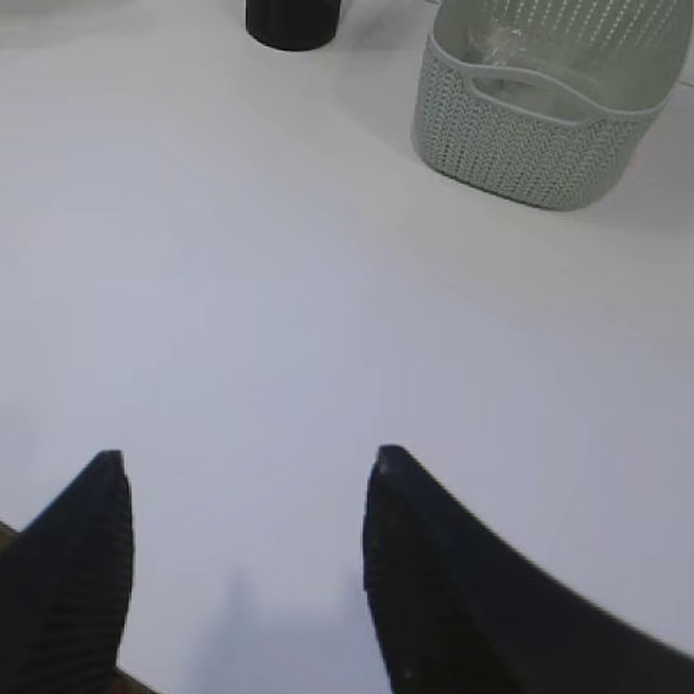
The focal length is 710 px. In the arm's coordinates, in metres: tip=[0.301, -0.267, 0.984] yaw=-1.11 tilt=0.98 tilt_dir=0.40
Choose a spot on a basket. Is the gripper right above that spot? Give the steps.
Basket: pixel (541, 126)
Going straight down, the gripper lands at: (198, 646)
Error right in the image ≈ 0.199 m
Error up in the image ≈ 0.280 m
Image right, in the arm's axes = (cos(yaw), sin(yaw)) = (cos(-1.11), sin(-1.11)) = (0.445, -0.896)
Image up, in the arm's axes = (-sin(yaw), cos(yaw)) = (0.896, 0.445)
Move = error right · image right + error up · image up = 0.199 · (0.445, -0.896) + 0.280 · (0.896, 0.445) = (0.339, -0.054) m
New position = tip + move = (0.301, -0.267) + (0.339, -0.054) = (0.640, -0.321) m
Length of the move = √(0.339² + (-0.054)²) = 0.343 m
Lined up (within 0.02 m)? 0.343 ≥ 0.02, so no
